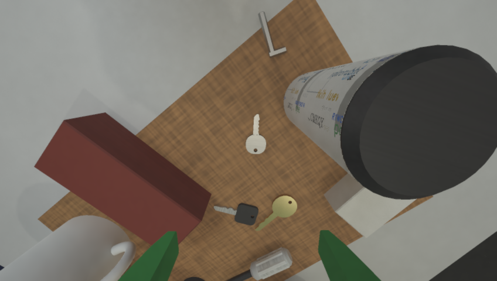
Say how far the tool tip is from the screwdriver. Use centimetres. Answer in JSON.
=> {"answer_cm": 14.6}
Say how far the tool tip is from the key near column 241, row 213. Use centimetres. Answer in JSON.
=> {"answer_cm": 11.6}
Say how far the tool tip is from the key near column 255, row 139. Use centimetres. Answer in JSON.
=> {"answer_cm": 10.6}
Say how far the tool tip is from the hex key near column 269, row 38. Use centimetres. Answer in JSON.
=> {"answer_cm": 15.9}
Say how far the tool tip is from the can. Use centimetres. Answer in JSON.
=> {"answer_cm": 9.2}
Say how far the tool tip is from the key near column 279, row 209. Use centimetres. Answer in JSON.
=> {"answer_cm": 11.8}
Tell me the sideways distance I'd have to cover to line up with the block near column 363, row 205. Use centimetres. Answer in JSON. Count left as positive.
=> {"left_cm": -10.8}
